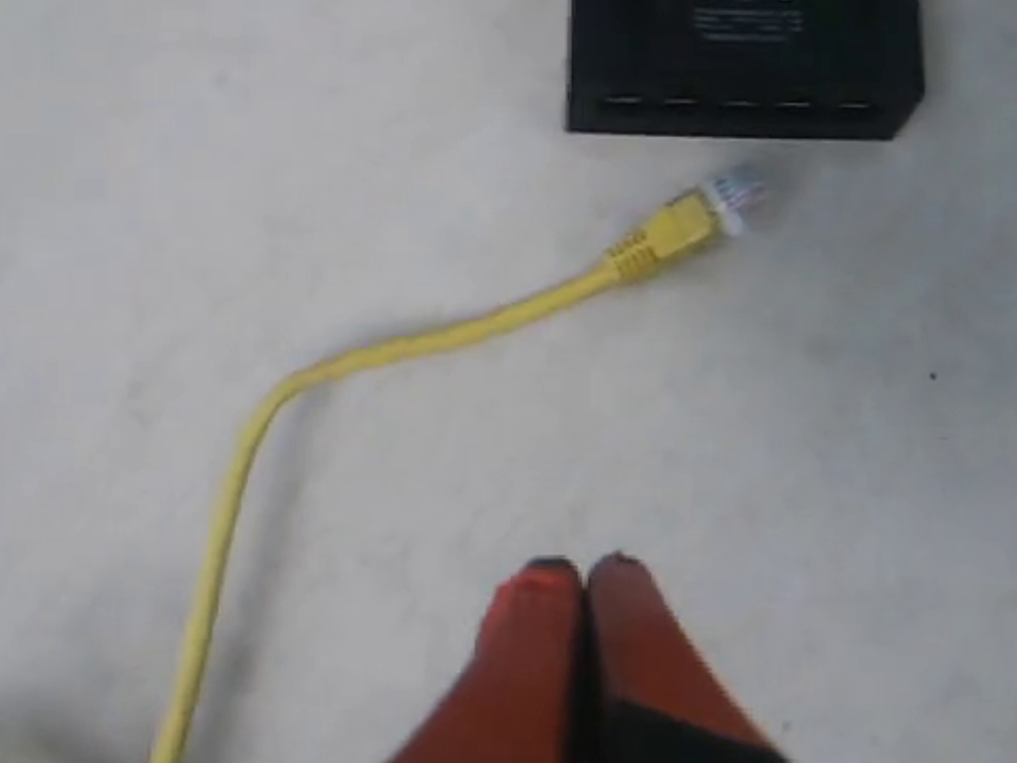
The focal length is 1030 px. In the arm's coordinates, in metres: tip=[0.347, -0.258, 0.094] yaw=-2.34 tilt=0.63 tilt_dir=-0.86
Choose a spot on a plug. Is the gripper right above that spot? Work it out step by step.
Plug: pixel (738, 192)
Spot straight below the gripper: (548, 638)
Offset right in the picture ≈ 0.040 m
Offset up in the picture ≈ 0.096 m
Picture right, in the arm's axes = (cos(yaw), sin(yaw)) = (cos(-2.34), sin(-2.34)) = (-0.696, -0.718)
Picture up, in the arm's axes = (-sin(yaw), cos(yaw)) = (0.718, -0.696)
Move = offset right × picture right + offset up × picture up = 0.040 × (-0.696, -0.718) + 0.096 × (0.718, -0.696) = (0.041, -0.096) m
Target = tip + move = (0.347, -0.258) + (0.041, -0.096) = (0.388, -0.354) m
Length of the move = √(0.041² + (-0.096)²) = 0.104 m
Lined up (within 0.02 m)? 0.104 ≥ 0.02, so no
